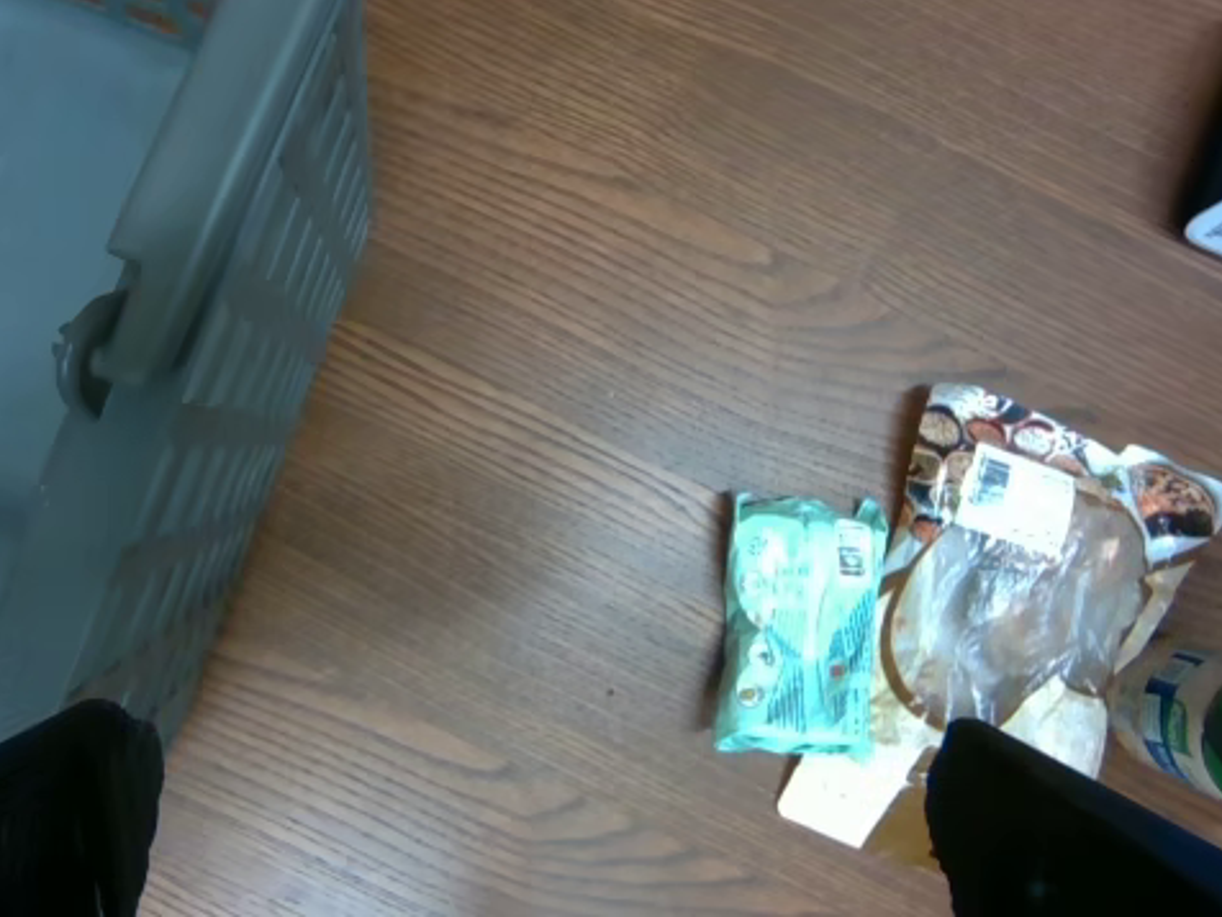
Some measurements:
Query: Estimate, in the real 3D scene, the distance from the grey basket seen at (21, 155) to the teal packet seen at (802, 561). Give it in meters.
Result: 0.408
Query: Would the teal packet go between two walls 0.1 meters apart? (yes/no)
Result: Yes
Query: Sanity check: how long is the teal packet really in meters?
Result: 0.117
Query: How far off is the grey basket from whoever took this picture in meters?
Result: 0.382
